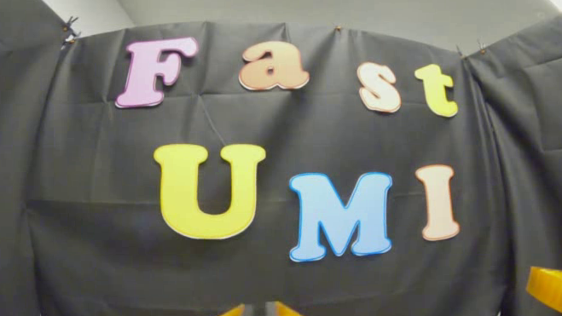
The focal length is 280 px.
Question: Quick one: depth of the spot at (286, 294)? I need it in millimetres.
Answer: Roughly 830 mm.

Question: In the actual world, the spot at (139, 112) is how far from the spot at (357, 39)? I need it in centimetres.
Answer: I get 100.5 cm.

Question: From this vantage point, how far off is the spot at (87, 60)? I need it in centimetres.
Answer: 90.7 cm from the camera.

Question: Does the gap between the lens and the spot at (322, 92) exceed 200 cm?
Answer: no

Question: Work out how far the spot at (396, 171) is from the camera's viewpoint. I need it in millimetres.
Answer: That's 984 mm.

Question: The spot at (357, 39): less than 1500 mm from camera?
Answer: yes

